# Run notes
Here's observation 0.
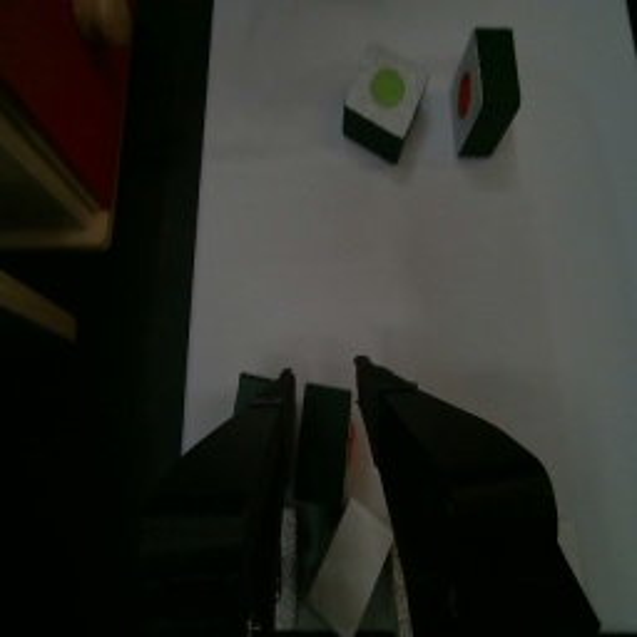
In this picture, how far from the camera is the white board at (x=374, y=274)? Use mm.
201 mm
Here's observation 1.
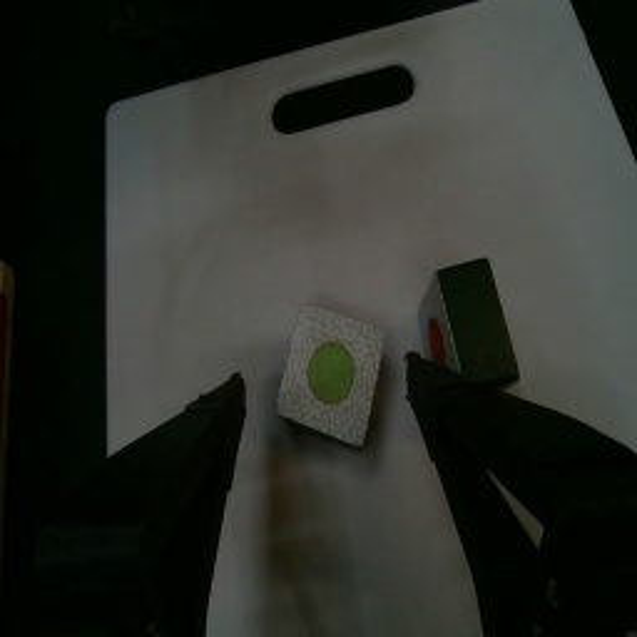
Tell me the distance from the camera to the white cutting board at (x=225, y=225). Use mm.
179 mm
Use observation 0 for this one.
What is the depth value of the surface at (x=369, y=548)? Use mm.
155 mm
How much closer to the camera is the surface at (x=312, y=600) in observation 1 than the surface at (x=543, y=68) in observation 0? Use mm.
85 mm
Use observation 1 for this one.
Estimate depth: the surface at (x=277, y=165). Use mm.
183 mm
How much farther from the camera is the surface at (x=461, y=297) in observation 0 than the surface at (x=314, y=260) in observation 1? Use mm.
28 mm
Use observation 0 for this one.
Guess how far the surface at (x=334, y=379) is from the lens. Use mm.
191 mm
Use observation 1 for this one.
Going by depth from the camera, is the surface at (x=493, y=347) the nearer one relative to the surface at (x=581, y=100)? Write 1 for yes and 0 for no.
1
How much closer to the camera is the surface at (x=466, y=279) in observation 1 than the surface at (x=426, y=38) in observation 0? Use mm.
101 mm
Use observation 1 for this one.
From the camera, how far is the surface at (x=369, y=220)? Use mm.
173 mm
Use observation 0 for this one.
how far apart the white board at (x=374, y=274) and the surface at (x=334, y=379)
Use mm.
46 mm
